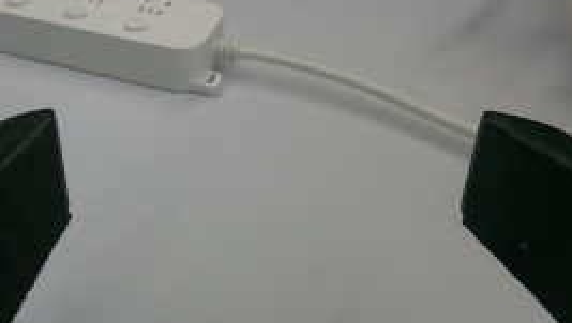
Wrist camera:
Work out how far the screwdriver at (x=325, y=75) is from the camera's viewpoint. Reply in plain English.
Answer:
No screwdriver in view, so I can't say.
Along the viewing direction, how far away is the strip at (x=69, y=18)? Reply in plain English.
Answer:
Along the camera's viewing axis, the strip at (x=69, y=18) is 27.5 cm out.
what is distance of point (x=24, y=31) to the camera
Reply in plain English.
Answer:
Seen from the camera, point (x=24, y=31) lies at a depth of 27.7 cm.
